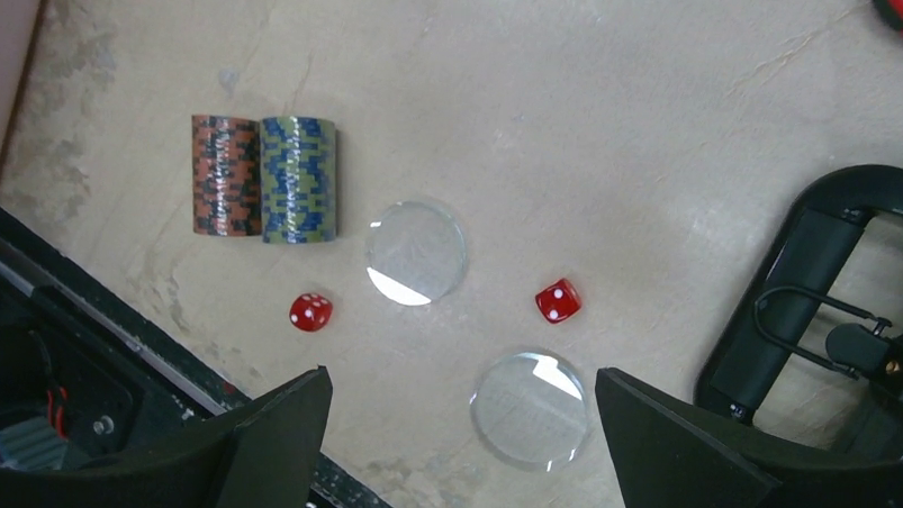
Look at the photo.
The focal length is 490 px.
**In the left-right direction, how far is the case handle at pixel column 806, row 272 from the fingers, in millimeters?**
Should be 143 millimeters right.

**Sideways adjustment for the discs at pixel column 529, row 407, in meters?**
Close to 0.03 meters right.

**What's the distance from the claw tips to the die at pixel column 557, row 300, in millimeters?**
Something like 103 millimeters.

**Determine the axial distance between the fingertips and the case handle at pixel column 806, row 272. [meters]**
Still 0.06 meters.

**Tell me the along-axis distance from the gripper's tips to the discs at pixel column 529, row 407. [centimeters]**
Approx. 6 centimeters.

